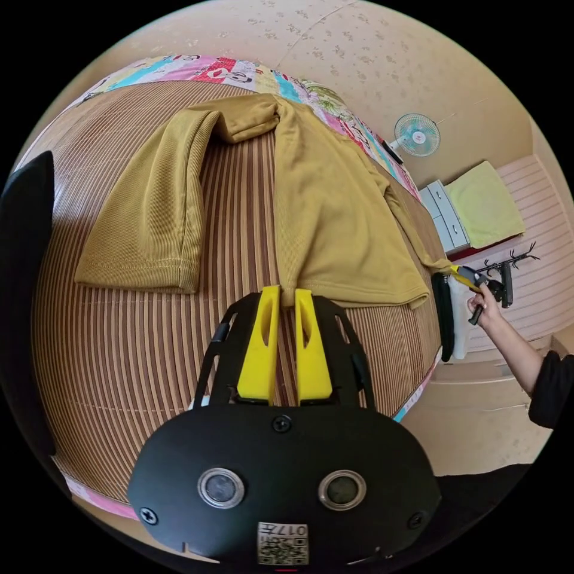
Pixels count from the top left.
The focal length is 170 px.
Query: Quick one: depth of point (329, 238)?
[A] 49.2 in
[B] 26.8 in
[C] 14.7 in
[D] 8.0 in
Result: [D]
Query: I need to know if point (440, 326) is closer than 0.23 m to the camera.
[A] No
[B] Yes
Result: [A]
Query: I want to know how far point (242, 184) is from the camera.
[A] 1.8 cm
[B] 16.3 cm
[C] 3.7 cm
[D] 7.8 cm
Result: [B]
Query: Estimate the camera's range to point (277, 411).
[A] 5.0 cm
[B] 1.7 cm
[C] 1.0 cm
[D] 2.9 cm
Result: [A]
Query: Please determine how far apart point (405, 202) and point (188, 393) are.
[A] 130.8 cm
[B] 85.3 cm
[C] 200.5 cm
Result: [B]
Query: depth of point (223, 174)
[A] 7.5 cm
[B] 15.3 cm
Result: [B]
